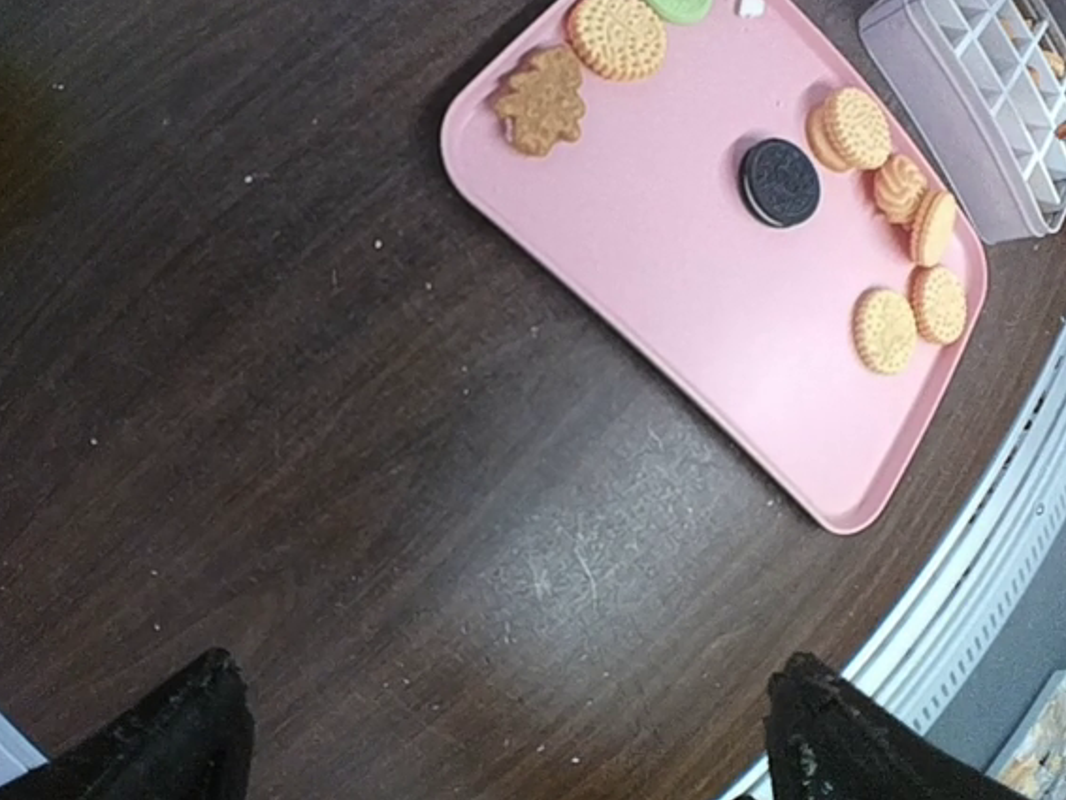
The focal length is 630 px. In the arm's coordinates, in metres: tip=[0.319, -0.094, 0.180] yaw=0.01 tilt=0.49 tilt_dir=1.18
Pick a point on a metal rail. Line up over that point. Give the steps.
Metal rail: at (995, 520)
Spot straight below the gripper: (425, 504)
Gap right in the picture ≈ 0.397 m
Gap up in the picture ≈ -0.046 m
Picture right, in the arm's axes = (cos(yaw), sin(yaw)) = (cos(0.01), sin(0.01)) = (1.000, 0.010)
Picture up, in the arm's axes = (-sin(yaw), cos(yaw)) = (-0.010, 1.000)
Move = gap right × picture right + gap up × picture up = 0.397 × (1.000, 0.010) + (-0.046) × (-0.010, 1.000) = (0.397, -0.042) m
Goal = tip + move = (0.319, -0.094) + (0.397, -0.042) = (0.716, -0.136) m
Length of the move = √(0.397² + (-0.042)²) = 0.399 m
Lined up before the move (within 0.02 m)? 0.399 ≥ 0.02, so no
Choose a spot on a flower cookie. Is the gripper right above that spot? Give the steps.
Flower cookie: at (539, 100)
Spot straight below the gripper: (425, 504)
Gap right in the picture ≈ 0.045 m
Gap up in the picture ≈ 0.175 m
Picture right, in the arm's axes = (cos(yaw), sin(yaw)) = (cos(0.01), sin(0.01)) = (1.000, 0.010)
Picture up, in the arm's axes = (-sin(yaw), cos(yaw)) = (-0.010, 1.000)
Move = gap right × picture right + gap up × picture up = 0.045 × (1.000, 0.010) + 0.175 × (-0.010, 1.000) = (0.043, 0.175) m
Goal = tip + move = (0.319, -0.094) + (0.043, 0.175) = (0.362, 0.081) m
Length of the move = √(0.043² + 0.175²) = 0.180 m
Lined up (within 0.02 m)? 0.180 ≥ 0.02, so no
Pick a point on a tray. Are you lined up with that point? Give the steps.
Tray: at (675, 256)
Spot straight below the gripper: (425, 504)
Gap right in the picture ≈ 0.114 m
Gap up in the picture ≈ 0.111 m
Picture right, in the arm's axes = (cos(yaw), sin(yaw)) = (cos(0.01), sin(0.01)) = (1.000, 0.010)
Picture up, in the arm's axes = (-sin(yaw), cos(yaw)) = (-0.010, 1.000)
Move = gap right × picture right + gap up × picture up = 0.114 × (1.000, 0.010) + 0.111 × (-0.010, 1.000) = (0.113, 0.112) m
Goal = tip + move = (0.319, -0.094) + (0.113, 0.112) = (0.432, 0.018) m
Length of the move = √(0.113² + 0.112²) = 0.159 m
Lined up (within 0.02 m)? 0.159 ≥ 0.02, so no
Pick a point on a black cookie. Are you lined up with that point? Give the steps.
Black cookie: at (782, 183)
Spot straight below the gripper: (425, 504)
Gap right in the picture ≈ 0.173 m
Gap up in the picture ≈ 0.152 m
Picture right, in the arm's axes = (cos(yaw), sin(yaw)) = (cos(0.01), sin(0.01)) = (1.000, 0.010)
Picture up, in the arm's axes = (-sin(yaw), cos(yaw)) = (-0.010, 1.000)
Move = gap right × picture right + gap up × picture up = 0.173 × (1.000, 0.010) + 0.152 × (-0.010, 1.000) = (0.171, 0.154) m
Goal = tip + move = (0.319, -0.094) + (0.171, 0.154) = (0.490, 0.060) m
Length of the move = √(0.171² + 0.154²) = 0.230 m
Lined up (within 0.02 m)? 0.230 ≥ 0.02, so no
